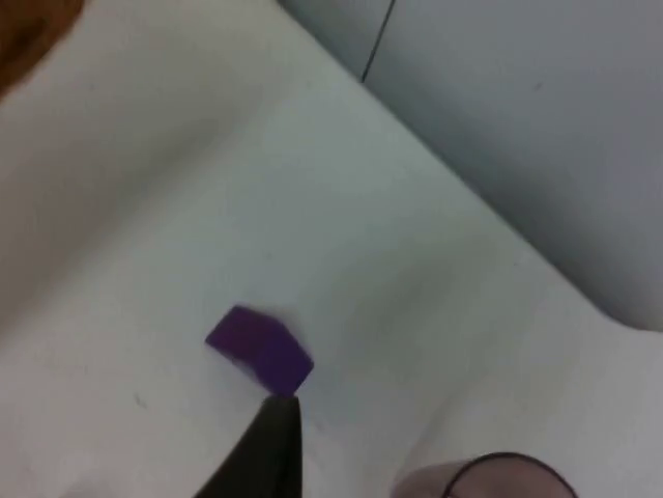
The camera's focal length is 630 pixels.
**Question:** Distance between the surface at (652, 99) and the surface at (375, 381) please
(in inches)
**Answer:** Approx. 8.3 inches

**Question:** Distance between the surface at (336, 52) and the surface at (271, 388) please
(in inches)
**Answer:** Approx. 11.5 inches

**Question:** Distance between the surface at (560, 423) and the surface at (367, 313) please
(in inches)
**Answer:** Approx. 5.2 inches

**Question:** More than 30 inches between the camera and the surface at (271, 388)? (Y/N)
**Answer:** N

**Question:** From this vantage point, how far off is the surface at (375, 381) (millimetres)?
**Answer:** Approx. 365 millimetres

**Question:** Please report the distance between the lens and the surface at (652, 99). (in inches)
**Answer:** Approx. 13.0 inches

